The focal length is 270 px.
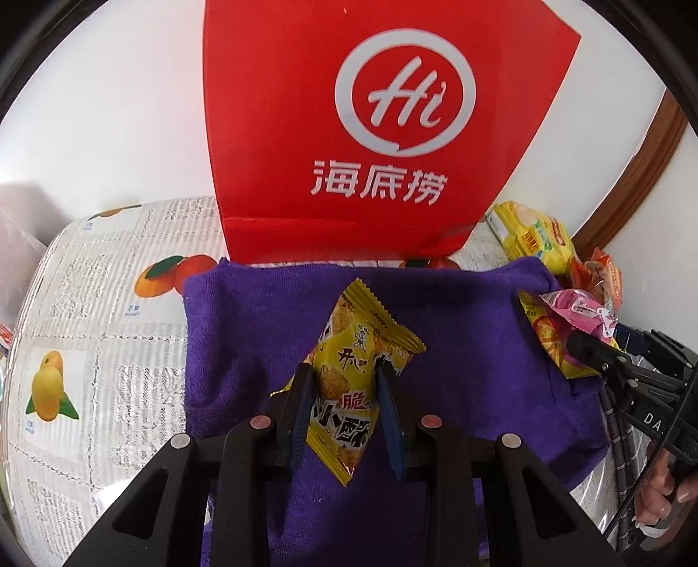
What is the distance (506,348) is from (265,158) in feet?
0.805

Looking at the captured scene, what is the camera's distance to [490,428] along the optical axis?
16.9 cm

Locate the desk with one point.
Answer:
(87, 305)

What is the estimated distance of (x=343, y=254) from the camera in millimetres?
227

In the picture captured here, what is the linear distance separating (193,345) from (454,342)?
0.190 metres

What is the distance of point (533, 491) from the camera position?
1.72 inches

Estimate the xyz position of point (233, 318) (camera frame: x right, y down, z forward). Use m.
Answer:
(-0.070, 0.010, 0.159)

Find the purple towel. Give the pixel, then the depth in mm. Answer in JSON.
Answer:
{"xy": [458, 314], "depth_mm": 217}

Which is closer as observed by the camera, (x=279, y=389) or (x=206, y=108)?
(x=206, y=108)

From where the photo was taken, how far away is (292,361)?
171 millimetres

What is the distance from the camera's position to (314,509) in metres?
0.123

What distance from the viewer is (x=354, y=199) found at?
176 millimetres

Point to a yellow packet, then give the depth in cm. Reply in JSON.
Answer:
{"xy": [349, 375], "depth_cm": 10.8}

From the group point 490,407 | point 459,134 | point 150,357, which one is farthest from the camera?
point 490,407

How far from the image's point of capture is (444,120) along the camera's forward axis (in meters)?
0.126

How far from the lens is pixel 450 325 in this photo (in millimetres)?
212

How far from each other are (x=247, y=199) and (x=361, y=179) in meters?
0.078

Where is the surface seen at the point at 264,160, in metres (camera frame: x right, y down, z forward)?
(-0.048, -0.085, 0.139)

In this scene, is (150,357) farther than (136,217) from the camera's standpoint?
No

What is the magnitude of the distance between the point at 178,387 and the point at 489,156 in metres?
0.270
